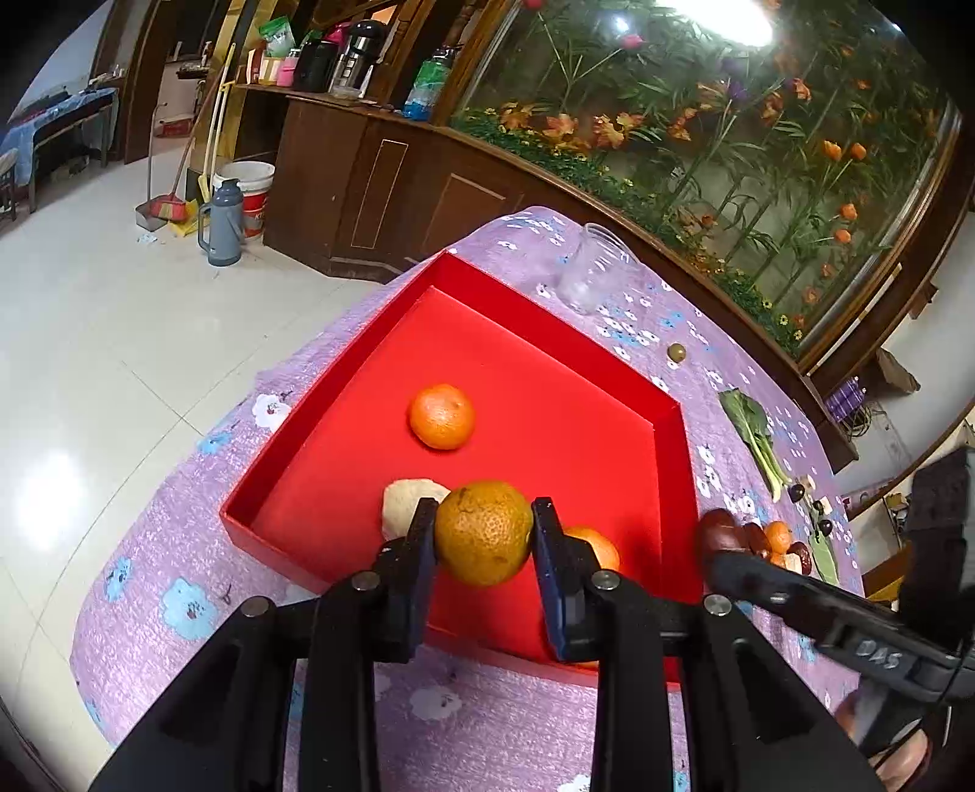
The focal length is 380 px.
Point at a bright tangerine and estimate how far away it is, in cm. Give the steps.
Position in the image: (442, 416)
Opposite edges: (417, 394), (468, 440)
Size in the image = √((468 - 417)² + (440 - 394)²) = 69 px
Real size ≈ 3.5 cm
Depth = focal length · real size / size in the image = 380 · 3.5 / 69 = 19.3 cm
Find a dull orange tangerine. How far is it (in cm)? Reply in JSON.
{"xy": [483, 532], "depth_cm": 10.3}
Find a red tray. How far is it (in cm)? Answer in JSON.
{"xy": [342, 415], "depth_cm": 18.0}
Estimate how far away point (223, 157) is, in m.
1.184
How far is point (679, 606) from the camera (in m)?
0.071
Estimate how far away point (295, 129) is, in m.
1.021
